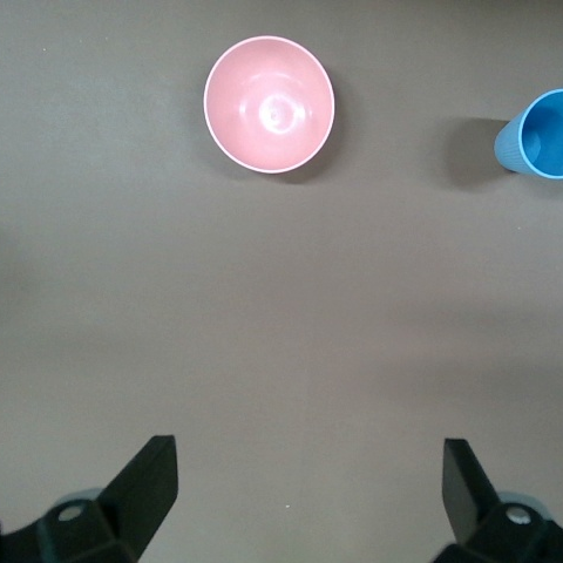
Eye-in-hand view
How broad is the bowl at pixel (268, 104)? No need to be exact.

Looks like 13 cm.

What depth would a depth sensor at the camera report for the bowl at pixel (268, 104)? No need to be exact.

I'd say 51 cm.

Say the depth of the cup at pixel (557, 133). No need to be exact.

Estimated at 49 cm.

